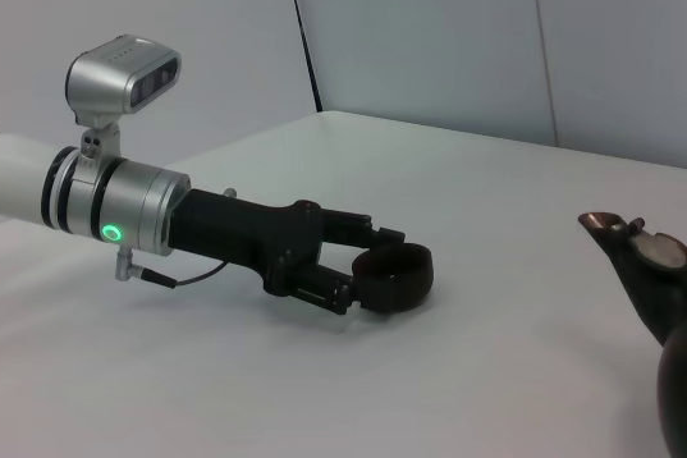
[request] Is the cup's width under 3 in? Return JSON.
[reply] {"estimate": true}
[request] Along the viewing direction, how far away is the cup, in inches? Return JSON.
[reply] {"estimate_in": 18.5}
